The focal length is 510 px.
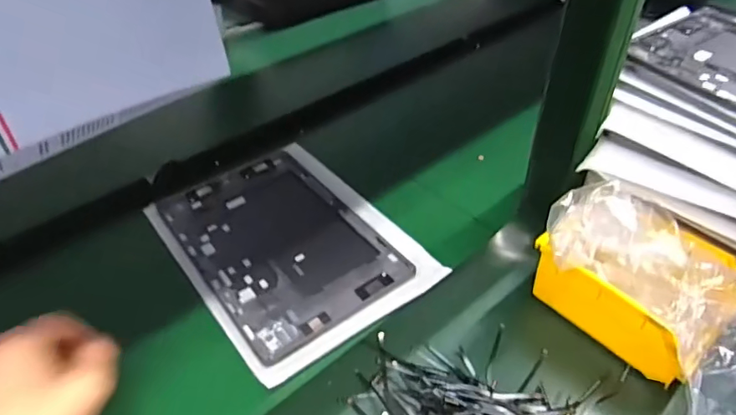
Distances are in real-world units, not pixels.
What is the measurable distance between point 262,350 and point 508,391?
8.00 inches

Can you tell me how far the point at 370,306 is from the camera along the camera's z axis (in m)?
0.460

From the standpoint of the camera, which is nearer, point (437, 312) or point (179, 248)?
point (437, 312)

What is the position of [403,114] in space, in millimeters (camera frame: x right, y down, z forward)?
(50, -131, 720)

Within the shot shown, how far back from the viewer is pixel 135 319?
469 millimetres

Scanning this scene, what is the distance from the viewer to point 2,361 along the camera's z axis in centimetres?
32.8

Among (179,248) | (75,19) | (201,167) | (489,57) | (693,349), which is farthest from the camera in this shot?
(489,57)

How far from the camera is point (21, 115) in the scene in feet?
1.423

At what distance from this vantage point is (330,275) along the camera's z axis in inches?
19.40

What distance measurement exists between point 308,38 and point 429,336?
720 millimetres

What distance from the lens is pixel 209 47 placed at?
54.9 centimetres

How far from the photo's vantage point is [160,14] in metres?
0.483

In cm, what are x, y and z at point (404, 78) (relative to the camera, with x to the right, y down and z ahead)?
(5.6, -19.9, 79.0)

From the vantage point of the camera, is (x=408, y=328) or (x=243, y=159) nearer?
(x=408, y=328)

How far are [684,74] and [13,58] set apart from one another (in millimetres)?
556

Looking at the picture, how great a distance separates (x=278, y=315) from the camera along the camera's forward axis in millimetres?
459

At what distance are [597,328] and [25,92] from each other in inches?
20.19

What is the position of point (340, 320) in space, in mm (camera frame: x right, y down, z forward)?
(-24, 99, 454)

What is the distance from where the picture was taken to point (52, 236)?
52.2 cm

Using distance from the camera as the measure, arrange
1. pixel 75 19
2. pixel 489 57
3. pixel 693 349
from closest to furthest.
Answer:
1. pixel 693 349
2. pixel 75 19
3. pixel 489 57

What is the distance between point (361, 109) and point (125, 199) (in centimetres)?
32.9

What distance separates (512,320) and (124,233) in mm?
398

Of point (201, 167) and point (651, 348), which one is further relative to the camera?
point (201, 167)
